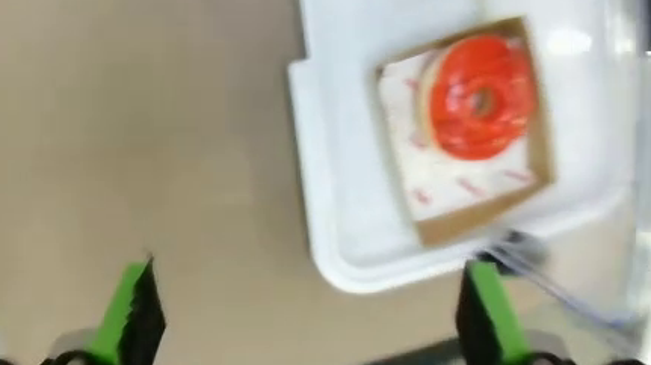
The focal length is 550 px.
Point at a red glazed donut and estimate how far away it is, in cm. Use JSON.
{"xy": [481, 95], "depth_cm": 37.8}
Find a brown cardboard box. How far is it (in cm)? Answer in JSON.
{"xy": [437, 231], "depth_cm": 40.9}
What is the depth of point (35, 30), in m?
0.33
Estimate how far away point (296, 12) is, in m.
0.37
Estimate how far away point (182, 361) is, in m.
0.40
